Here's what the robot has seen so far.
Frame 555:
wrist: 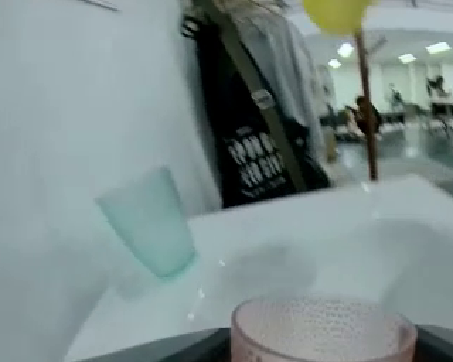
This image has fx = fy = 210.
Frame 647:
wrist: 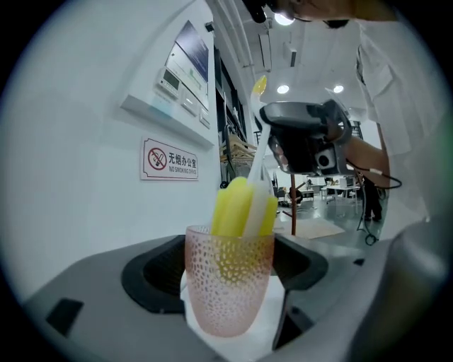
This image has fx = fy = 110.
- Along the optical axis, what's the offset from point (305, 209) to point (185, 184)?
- Around -2901 millimetres, I think.
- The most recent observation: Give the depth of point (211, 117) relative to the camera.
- Approximately 540 millimetres.
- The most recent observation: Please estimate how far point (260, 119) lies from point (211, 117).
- About 522 millimetres, straight-line.
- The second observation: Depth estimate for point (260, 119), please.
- Close to 118 millimetres.
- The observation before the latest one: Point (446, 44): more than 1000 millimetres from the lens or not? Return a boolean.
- True
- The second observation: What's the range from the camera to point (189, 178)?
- It's about 407 millimetres away.
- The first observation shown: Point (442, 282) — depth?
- About 103 millimetres.
